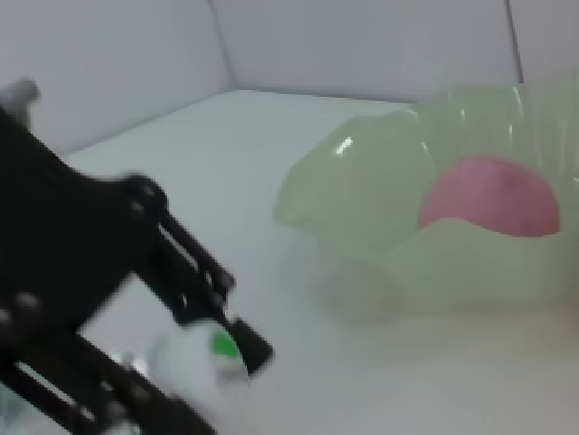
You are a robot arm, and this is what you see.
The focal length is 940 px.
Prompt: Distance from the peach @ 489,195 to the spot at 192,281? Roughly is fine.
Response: That's roughly 17 cm.

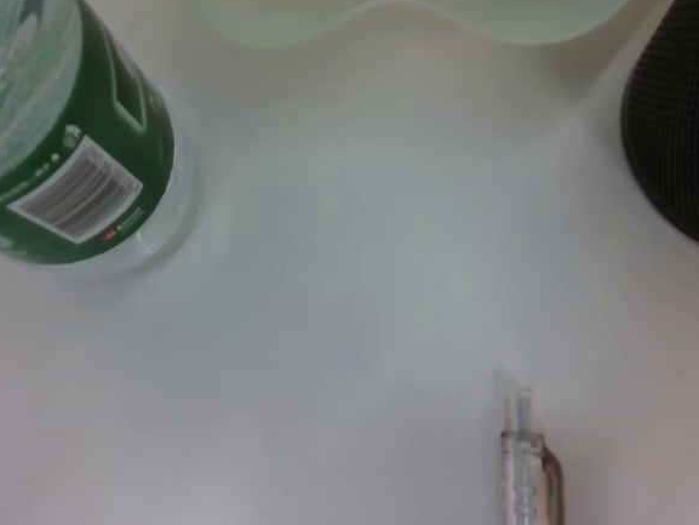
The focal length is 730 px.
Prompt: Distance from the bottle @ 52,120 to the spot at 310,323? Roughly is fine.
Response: That's roughly 9 cm.

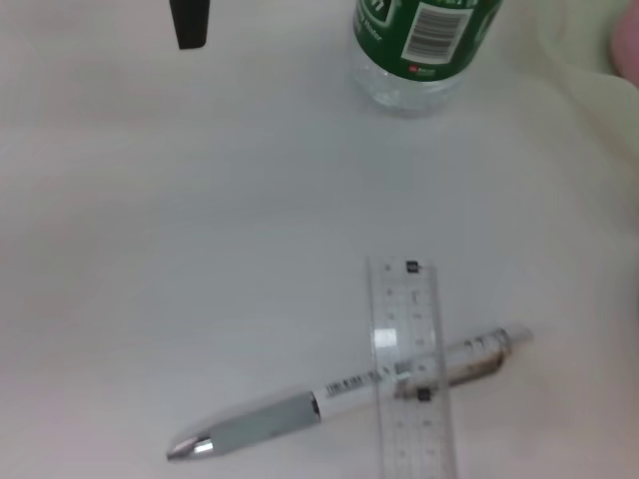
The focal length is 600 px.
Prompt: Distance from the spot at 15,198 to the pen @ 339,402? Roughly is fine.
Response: That's roughly 16 cm.

